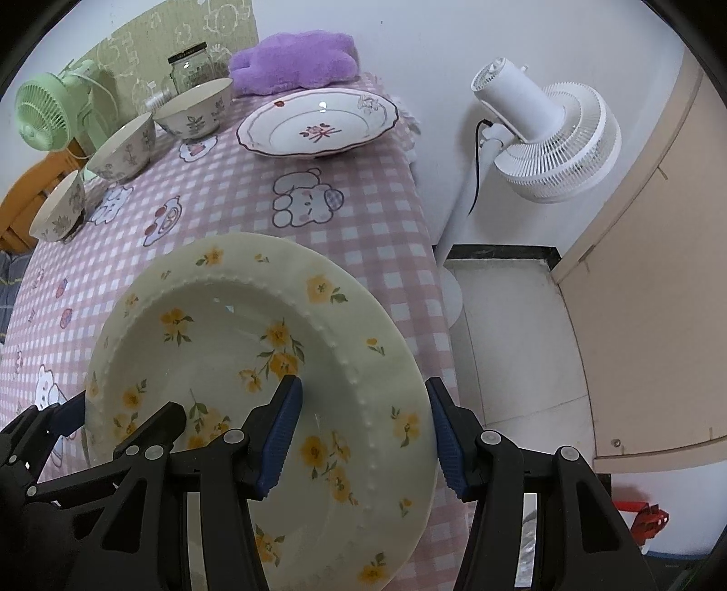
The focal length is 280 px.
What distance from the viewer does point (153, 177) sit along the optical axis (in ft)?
0.884

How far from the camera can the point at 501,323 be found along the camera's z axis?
3.139 feet

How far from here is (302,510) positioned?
10.1 cm

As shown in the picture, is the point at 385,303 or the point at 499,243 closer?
the point at 385,303

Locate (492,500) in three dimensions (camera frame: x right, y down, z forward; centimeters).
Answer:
(3.2, 4.5, 5.0)

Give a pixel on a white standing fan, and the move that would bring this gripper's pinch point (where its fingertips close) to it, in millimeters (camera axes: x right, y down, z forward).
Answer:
[545, 132], offset (308, -337, 191)

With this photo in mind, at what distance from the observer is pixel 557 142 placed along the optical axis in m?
0.304

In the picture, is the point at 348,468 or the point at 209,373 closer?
the point at 348,468

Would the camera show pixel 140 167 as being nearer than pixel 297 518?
No

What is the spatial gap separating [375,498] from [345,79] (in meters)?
0.519

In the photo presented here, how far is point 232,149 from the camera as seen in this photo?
27.6 centimetres

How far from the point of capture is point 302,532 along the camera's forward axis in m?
0.095

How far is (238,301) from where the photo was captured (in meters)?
0.124

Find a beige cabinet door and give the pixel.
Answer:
(636, 272)

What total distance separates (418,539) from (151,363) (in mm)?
160

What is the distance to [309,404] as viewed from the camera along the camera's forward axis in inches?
4.66

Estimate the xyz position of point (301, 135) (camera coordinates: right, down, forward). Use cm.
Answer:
(-6.8, -20.2, 26.9)

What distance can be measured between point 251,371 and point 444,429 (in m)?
0.094

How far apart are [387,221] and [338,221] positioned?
40 millimetres
